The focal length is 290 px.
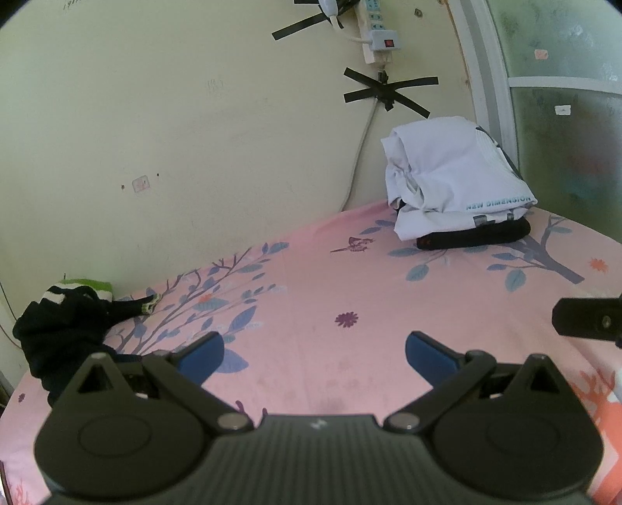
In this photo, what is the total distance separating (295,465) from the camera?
0.046 m

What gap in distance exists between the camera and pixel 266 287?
0.421m

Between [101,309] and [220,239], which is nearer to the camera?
[101,309]

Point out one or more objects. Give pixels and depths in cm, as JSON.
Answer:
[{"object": "power strip", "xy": [379, 39], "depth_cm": 38.1}, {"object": "pink sheet", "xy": [350, 284], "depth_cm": 37.3}, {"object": "cream wall", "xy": [194, 136], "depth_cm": 44.1}]

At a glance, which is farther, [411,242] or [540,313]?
[411,242]

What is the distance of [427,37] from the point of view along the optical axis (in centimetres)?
44.2

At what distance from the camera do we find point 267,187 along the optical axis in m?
0.516

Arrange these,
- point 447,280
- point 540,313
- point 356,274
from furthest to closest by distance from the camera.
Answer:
1. point 356,274
2. point 447,280
3. point 540,313

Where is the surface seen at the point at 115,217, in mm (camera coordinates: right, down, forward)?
(-382, -98, 456)

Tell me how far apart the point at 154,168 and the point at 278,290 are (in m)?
0.320

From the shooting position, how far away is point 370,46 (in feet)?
1.299

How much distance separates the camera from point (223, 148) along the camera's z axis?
0.465 metres

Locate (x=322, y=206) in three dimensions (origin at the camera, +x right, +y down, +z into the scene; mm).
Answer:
(12, -122, 558)

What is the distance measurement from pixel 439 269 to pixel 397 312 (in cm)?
9.8

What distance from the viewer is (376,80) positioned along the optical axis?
468mm

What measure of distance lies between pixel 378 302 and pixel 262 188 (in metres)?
0.313

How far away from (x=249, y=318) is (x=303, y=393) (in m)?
0.151

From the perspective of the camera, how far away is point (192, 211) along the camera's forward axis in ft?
1.630
